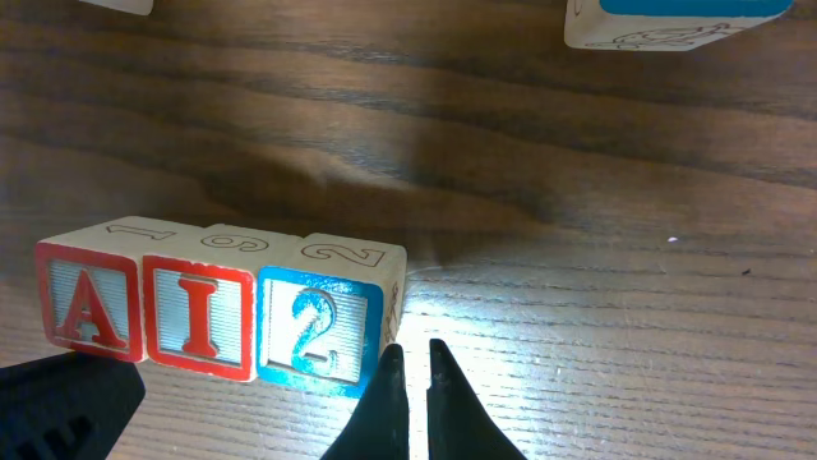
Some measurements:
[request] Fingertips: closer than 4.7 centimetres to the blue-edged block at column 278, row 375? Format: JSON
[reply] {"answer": true}
